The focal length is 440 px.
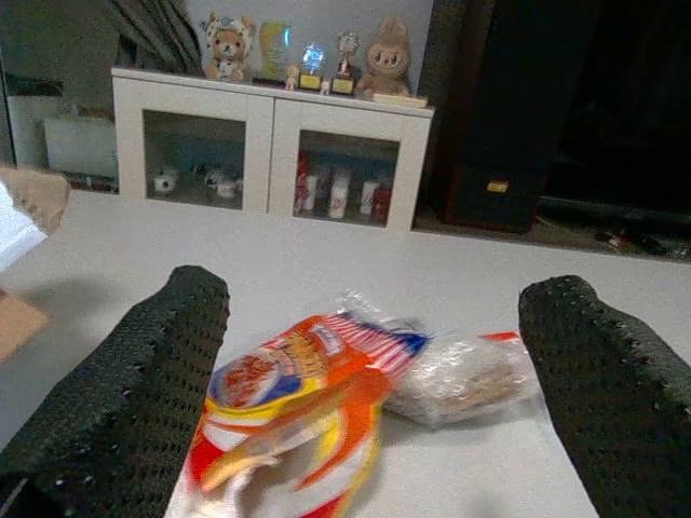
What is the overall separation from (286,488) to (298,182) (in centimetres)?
94.0

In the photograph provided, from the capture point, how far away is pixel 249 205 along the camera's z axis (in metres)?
1.056

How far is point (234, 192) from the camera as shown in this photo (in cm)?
108.9

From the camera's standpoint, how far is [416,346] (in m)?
0.202

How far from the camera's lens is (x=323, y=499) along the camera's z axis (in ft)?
0.572

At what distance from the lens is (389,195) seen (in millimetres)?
1090

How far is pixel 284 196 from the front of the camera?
105.3 cm

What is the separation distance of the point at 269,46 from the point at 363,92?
0.950ft

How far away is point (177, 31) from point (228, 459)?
51.39 inches

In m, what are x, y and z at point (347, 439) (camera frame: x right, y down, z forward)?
(0.001, 0.077, 0.182)

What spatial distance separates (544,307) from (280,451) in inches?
5.06

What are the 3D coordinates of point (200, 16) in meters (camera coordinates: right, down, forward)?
(-0.397, -0.651, 1.186)

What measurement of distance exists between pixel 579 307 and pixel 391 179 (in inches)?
39.95

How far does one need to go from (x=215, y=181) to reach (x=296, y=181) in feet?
0.684

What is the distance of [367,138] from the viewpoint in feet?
3.348

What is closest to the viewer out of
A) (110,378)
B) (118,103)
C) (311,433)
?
(110,378)

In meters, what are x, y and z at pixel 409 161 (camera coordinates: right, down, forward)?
(0.151, -0.220, 1.027)

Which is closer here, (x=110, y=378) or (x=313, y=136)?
(x=110, y=378)

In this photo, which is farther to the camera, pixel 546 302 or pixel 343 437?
pixel 343 437

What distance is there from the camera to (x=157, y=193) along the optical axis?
1082 millimetres

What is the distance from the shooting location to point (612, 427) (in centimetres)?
7.1

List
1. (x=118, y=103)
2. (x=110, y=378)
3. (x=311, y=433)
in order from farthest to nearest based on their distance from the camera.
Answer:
(x=118, y=103), (x=311, y=433), (x=110, y=378)

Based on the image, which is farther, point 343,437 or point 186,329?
point 343,437
